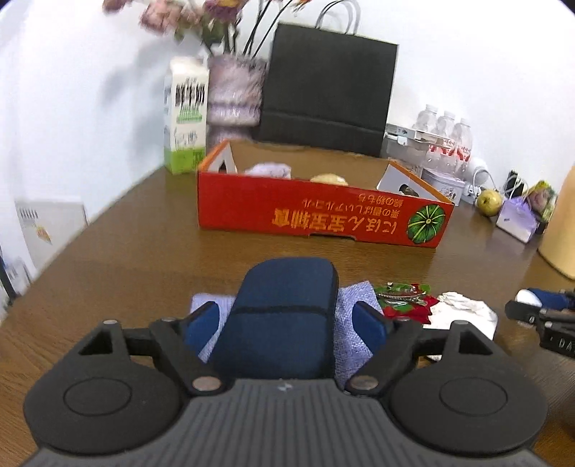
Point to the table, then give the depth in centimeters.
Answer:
[137,251], 25.3 centimeters

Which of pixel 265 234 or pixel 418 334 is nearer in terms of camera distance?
pixel 418 334

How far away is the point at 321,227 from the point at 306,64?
358 millimetres

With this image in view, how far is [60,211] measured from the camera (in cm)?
66.9

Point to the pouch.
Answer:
(281, 323)

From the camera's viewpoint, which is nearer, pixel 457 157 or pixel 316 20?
pixel 316 20

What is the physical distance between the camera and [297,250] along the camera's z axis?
295mm

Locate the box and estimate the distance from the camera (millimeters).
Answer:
(324, 211), 303 millimeters

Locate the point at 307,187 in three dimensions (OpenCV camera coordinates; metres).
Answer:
(0.023, -0.057, 0.286)

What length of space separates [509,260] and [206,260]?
481 millimetres

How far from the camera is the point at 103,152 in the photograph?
606 mm

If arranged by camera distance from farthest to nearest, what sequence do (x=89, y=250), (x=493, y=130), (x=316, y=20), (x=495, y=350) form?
(x=493, y=130) > (x=316, y=20) > (x=89, y=250) > (x=495, y=350)

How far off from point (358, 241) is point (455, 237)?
0.211m

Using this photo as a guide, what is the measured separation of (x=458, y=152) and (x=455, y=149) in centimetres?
1.2

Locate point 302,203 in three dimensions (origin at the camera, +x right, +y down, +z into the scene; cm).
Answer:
(1.8, -4.1, 29.6)

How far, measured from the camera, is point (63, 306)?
16.6cm

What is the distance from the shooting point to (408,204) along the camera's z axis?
0.303 metres

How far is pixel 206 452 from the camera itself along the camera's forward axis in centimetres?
3.6

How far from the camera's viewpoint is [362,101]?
47.6 cm

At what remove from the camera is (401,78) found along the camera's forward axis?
1.780 feet
